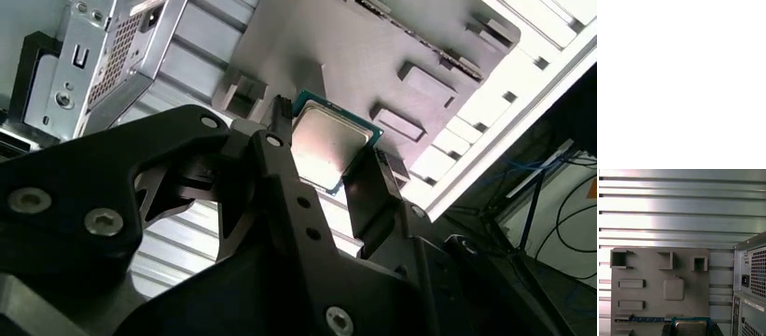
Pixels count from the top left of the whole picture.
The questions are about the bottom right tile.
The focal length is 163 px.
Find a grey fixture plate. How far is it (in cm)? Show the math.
Position in the image: (649, 302)
Edges: (611, 294), (708, 294)
Apparent size = 708 − 611 = 97 px
Actual size ≈ 21.7 cm
Depth = focal length × actual size / apparent size = 163 × 21.7 / 97 = 36.5 cm
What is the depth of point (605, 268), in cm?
37.2
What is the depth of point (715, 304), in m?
0.369
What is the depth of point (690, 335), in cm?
15.0
